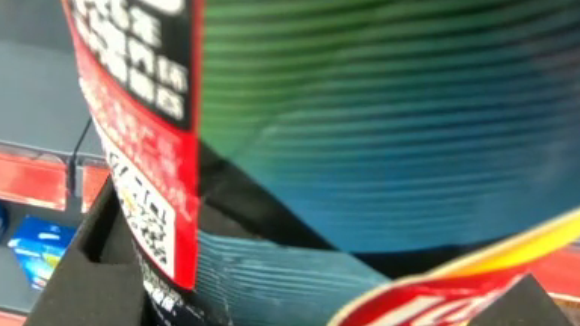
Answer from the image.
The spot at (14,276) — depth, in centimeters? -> Estimated at 67.3 cm.
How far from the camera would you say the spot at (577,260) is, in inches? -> That's 15.3 in.
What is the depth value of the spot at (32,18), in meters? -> Around 0.453 m.
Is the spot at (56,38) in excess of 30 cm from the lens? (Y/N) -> Y
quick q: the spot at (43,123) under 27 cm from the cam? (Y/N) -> N
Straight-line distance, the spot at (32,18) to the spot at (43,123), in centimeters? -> Around 13.8 cm, point to point.
